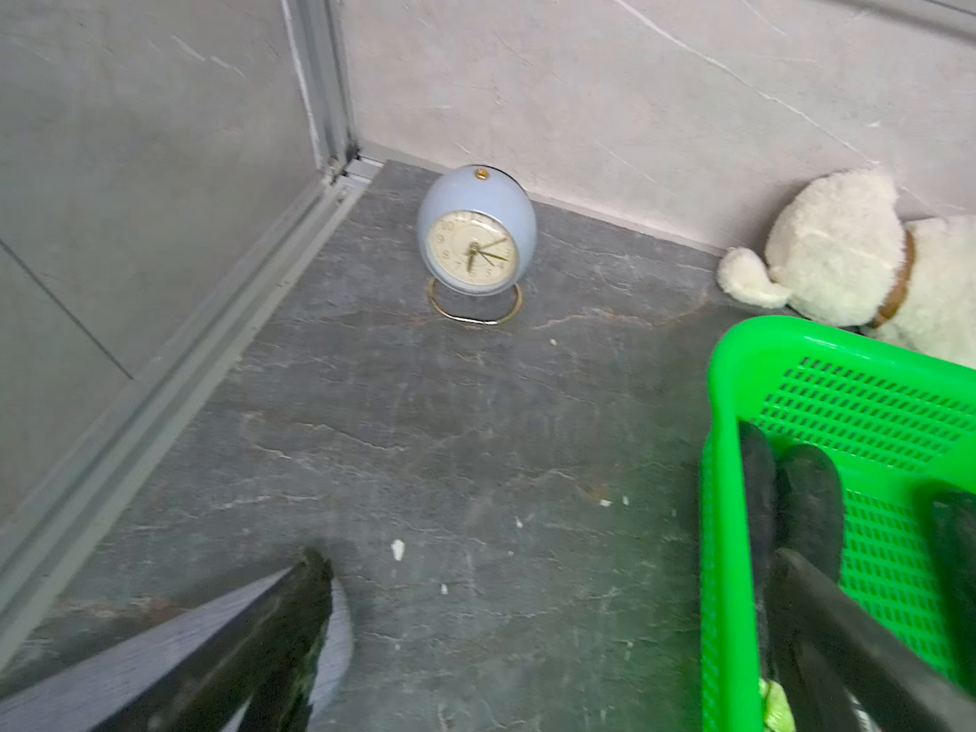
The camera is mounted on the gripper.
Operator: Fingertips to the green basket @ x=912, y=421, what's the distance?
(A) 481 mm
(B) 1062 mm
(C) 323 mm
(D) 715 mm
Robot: C
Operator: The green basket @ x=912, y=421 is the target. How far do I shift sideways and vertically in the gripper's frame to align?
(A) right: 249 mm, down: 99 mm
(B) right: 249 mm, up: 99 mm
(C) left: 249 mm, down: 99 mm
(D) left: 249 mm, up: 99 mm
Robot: A
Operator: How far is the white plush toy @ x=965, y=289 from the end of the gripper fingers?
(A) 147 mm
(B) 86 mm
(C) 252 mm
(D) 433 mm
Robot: D
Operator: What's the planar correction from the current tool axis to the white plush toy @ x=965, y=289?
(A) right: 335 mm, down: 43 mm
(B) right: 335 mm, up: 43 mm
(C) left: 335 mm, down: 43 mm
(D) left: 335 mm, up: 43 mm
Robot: A
